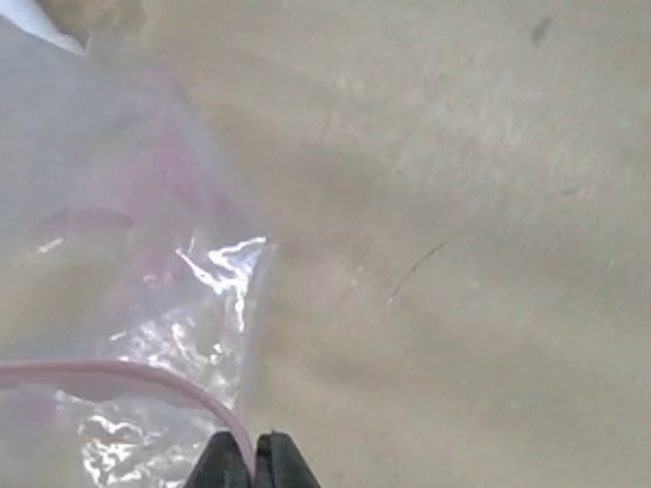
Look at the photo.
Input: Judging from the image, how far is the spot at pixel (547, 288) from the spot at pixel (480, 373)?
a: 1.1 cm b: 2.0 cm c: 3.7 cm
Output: c
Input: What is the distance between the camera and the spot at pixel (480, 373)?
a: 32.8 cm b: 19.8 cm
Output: a
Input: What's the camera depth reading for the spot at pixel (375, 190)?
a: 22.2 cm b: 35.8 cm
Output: b
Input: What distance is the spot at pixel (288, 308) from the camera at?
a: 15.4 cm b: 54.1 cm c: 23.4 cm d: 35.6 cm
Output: d
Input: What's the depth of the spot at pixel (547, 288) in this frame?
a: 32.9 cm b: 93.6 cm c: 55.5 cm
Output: a
